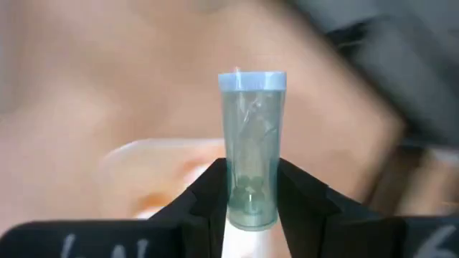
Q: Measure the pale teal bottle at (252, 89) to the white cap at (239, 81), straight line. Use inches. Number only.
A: 0.2
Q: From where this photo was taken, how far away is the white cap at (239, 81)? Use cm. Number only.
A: 8.2
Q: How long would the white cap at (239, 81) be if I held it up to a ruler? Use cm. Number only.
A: 2.4
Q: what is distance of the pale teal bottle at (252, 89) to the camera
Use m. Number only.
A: 0.081
